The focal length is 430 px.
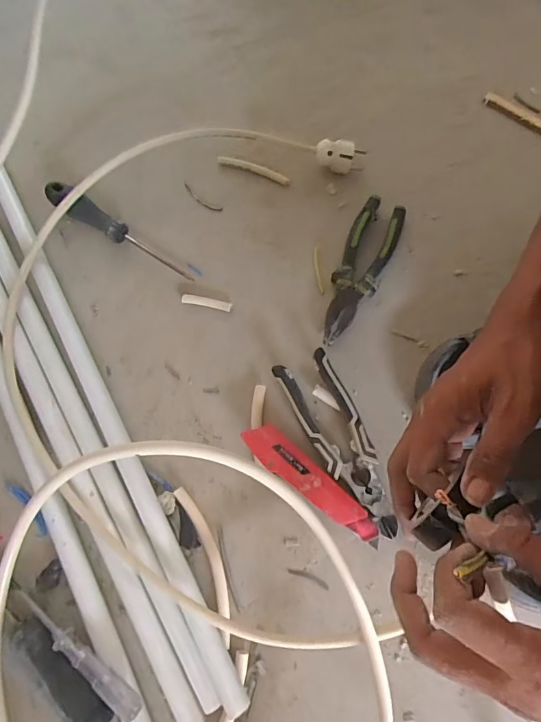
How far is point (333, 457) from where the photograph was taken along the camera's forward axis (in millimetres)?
408

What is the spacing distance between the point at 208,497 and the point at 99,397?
0.148 m

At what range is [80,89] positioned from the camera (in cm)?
55.9

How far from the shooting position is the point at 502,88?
1.927ft

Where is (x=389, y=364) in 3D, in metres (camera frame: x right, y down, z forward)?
(0.127, 0.003, 0.459)

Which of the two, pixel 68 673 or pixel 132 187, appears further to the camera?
pixel 132 187

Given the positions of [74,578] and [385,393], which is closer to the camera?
[74,578]

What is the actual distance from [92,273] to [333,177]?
30.4 centimetres

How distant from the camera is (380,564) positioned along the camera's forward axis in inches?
15.67

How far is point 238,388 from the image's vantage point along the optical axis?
44.5 cm

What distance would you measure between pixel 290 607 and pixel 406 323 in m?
0.310

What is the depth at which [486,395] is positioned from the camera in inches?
10.53

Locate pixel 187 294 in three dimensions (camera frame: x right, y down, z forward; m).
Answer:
(-0.090, -0.072, 0.471)

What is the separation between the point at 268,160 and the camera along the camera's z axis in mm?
514

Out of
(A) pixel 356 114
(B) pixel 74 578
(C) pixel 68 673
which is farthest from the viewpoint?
(A) pixel 356 114

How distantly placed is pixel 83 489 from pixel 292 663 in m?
0.238

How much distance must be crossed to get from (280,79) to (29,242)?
1.263ft

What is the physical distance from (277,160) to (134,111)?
21.0cm

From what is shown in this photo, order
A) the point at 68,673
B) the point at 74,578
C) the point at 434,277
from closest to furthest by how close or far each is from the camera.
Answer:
the point at 68,673 < the point at 74,578 < the point at 434,277

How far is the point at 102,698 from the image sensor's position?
0.334 meters

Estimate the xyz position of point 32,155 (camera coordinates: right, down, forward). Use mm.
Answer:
(-289, -249, 521)

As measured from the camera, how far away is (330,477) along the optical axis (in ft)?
1.322
